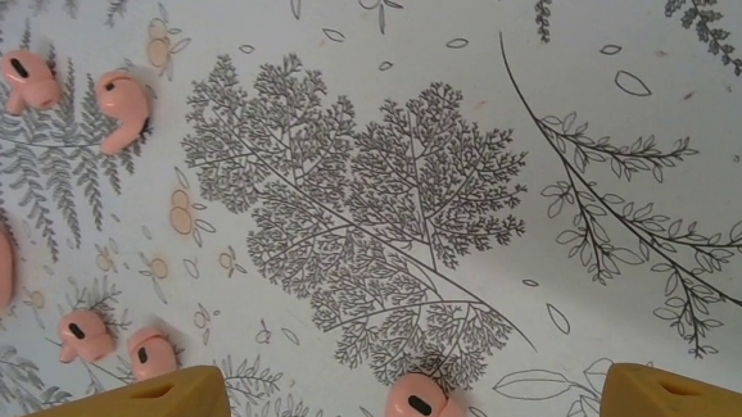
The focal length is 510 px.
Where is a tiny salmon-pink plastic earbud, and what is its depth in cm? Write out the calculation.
Location: (414, 415)
Opposite edges: (384, 416), (464, 416)
Apparent size = 464 − 384 = 80 px
Actual size ≈ 2.3 cm
Distance = focal length × actual size ÷ apparent size = 510 × 2.3 ÷ 80 = 14.7 cm
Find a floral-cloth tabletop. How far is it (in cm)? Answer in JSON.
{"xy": [387, 157], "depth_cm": 14.3}
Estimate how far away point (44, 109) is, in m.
0.205
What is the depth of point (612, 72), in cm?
11.5
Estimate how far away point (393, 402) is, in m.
0.139
